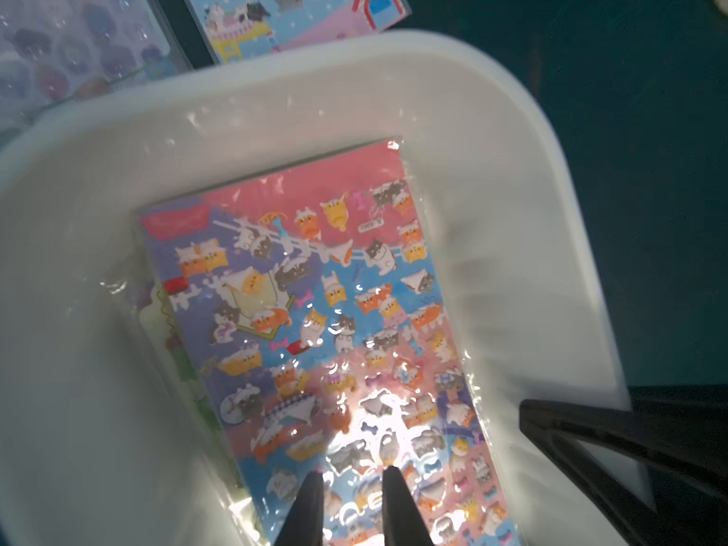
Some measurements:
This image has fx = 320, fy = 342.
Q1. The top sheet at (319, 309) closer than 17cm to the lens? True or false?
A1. True

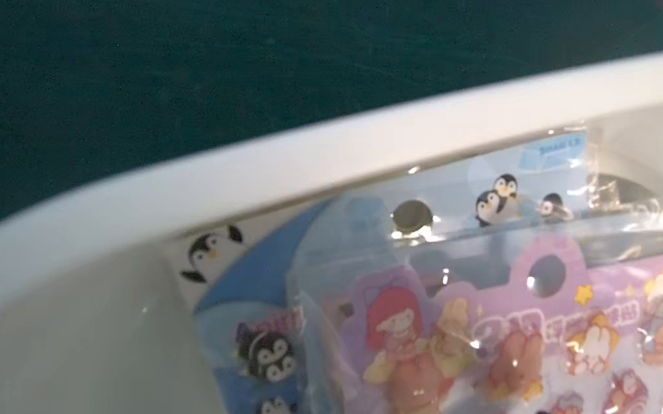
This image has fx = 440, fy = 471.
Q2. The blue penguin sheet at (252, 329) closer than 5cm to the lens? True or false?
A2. False

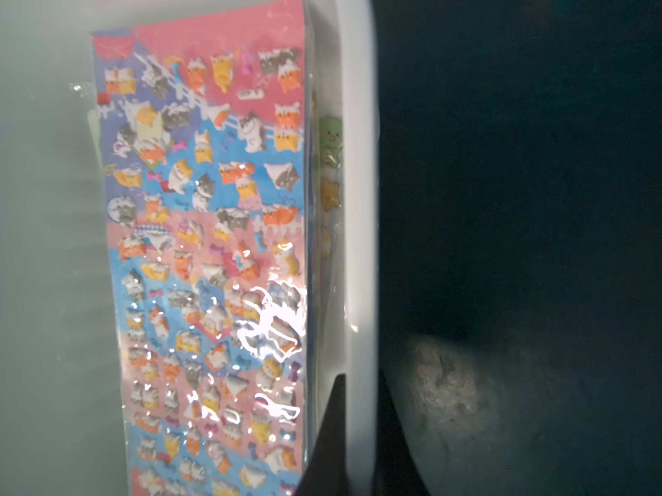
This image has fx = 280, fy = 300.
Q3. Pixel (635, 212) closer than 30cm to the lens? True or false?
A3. True

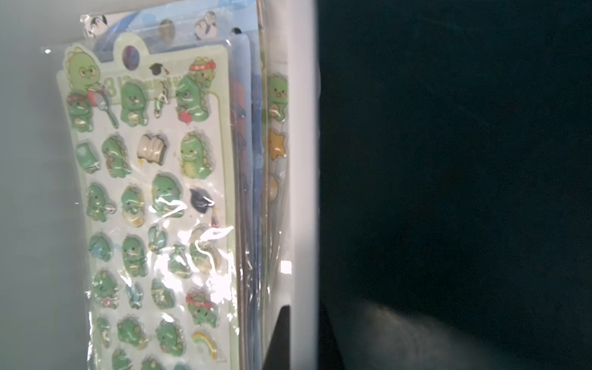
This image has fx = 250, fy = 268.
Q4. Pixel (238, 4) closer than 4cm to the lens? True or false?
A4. False

